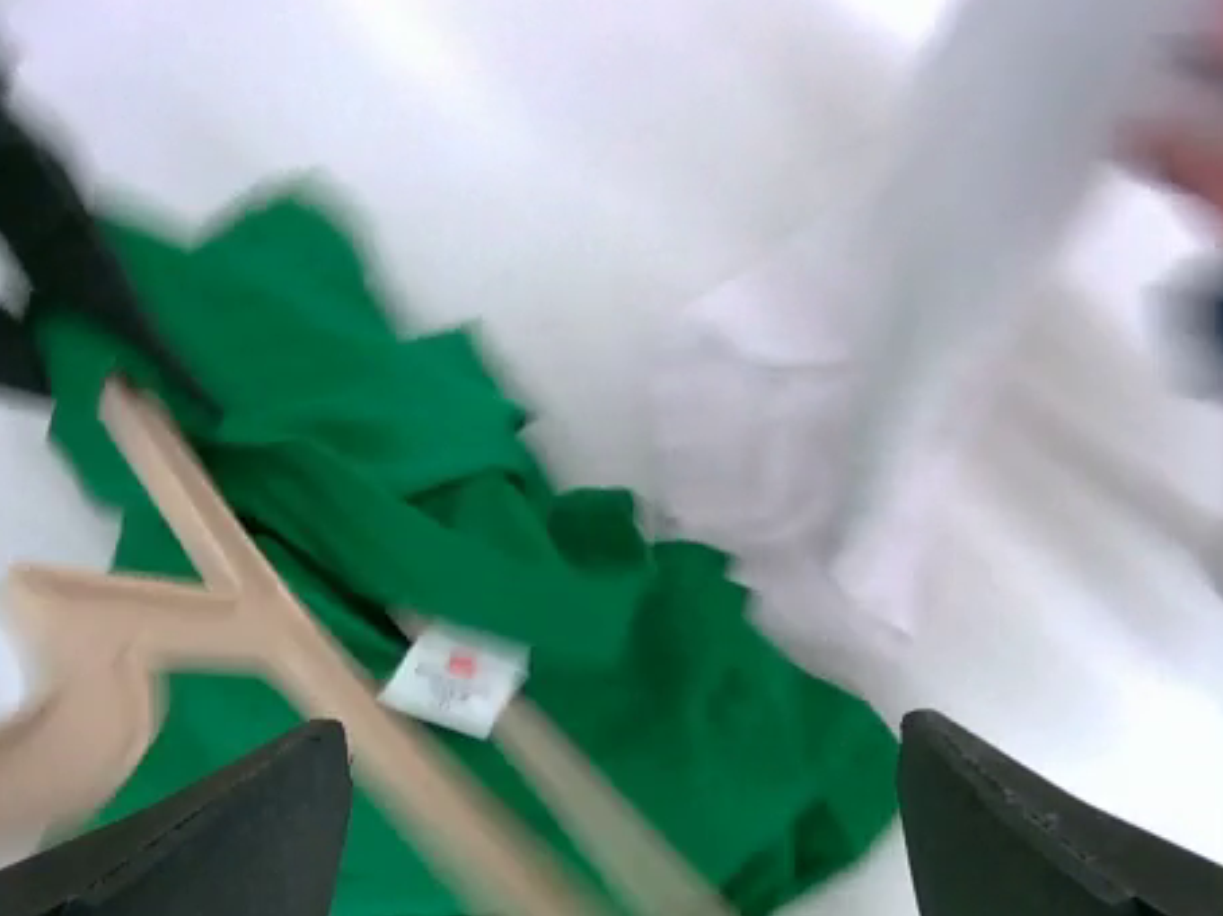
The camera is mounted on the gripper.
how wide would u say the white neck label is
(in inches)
The width of the white neck label is 1.2 inches.
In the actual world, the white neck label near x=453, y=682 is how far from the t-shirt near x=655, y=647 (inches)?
The distance of the white neck label from the t-shirt is about 3.6 inches.
